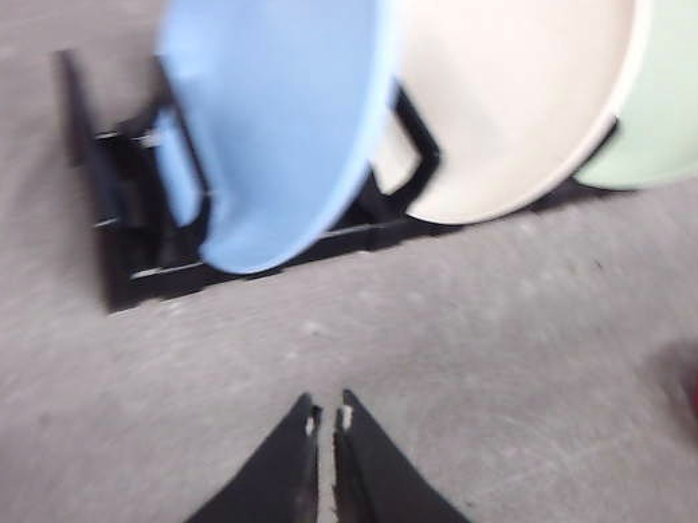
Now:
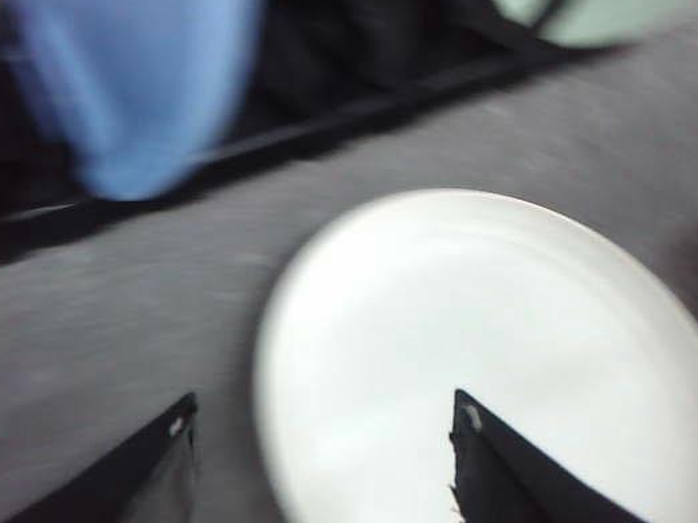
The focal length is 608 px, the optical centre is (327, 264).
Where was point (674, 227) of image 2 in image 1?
[662, 339]
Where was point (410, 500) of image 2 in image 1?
out of view
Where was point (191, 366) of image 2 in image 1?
[261, 409]
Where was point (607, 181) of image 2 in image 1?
[608, 294]
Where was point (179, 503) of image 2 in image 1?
on the gripper
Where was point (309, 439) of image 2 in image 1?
hidden
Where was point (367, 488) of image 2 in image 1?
out of view
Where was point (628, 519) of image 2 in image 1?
on the gripper
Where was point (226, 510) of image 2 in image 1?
out of view
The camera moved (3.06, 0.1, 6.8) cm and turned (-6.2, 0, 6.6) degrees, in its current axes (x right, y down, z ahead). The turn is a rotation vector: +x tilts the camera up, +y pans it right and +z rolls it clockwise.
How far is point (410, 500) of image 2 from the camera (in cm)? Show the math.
Match in image 1: out of view, so can't triangulate
Depth by eye ≈ 24.6 cm
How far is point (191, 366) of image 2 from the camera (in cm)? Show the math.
Match in image 1: (261, 409)
Lens distortion: small
With the camera's turn undone = (261, 409) rotated by (6.2, 0, -6.6) degrees = (275, 348)
Shift in x = 275 − 191 = 84 px
Pixels from centre = 275 − 327 = -52 px
Depth = (focal length × move right − pixels from centre × move ahead) / shift = (608 × 3.06 − (-52) × 6.8) / 84 = (1860.48 − (-353.6)) / 84 = 2214.08 / 84 = 26.4 cm
